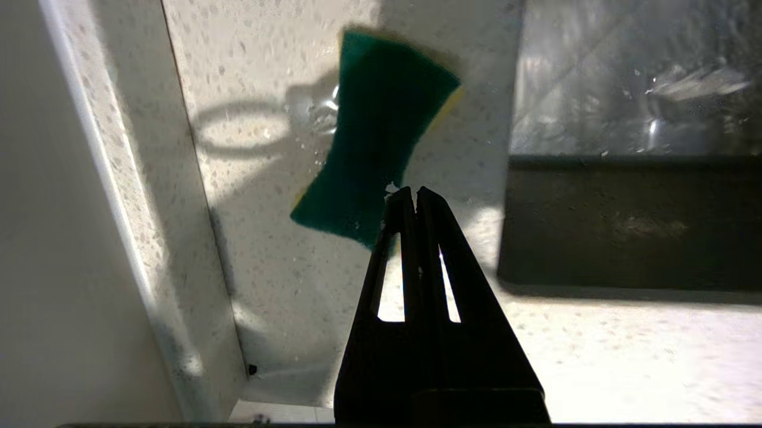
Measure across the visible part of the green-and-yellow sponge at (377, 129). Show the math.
Actual size ≈ 9.7 cm
Opposite edges: (340, 236), (407, 44)
Apparent size = √((407 − 340)² + (236 − 44)²) = 203 px
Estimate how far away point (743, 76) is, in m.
0.361
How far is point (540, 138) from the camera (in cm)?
38.5
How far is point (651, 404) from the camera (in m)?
0.241
